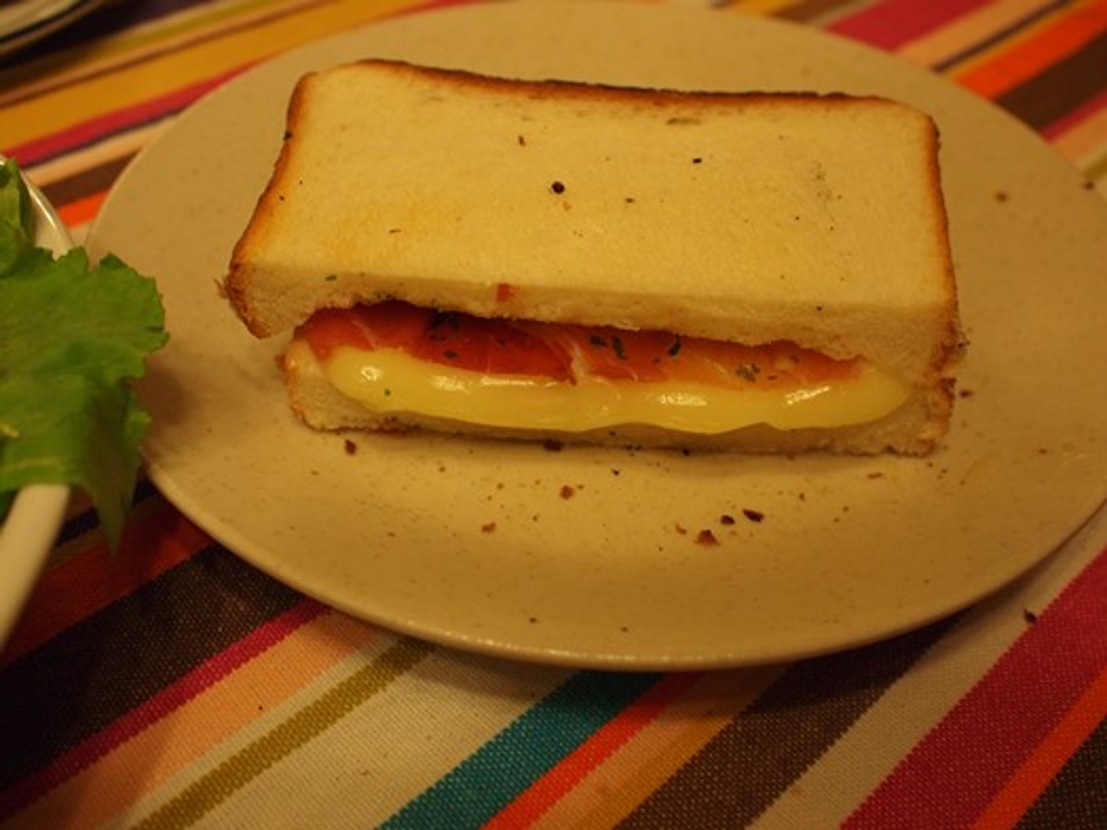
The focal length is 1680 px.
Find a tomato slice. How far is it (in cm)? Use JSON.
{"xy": [440, 338], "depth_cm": 29.2}
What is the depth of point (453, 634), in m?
0.244
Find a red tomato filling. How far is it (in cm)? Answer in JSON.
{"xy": [563, 347], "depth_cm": 29.1}
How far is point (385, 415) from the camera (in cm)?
28.8
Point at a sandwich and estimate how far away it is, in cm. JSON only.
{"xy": [605, 262], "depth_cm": 27.9}
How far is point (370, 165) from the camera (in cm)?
29.6
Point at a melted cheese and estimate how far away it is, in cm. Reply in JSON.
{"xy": [603, 398], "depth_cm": 28.7}
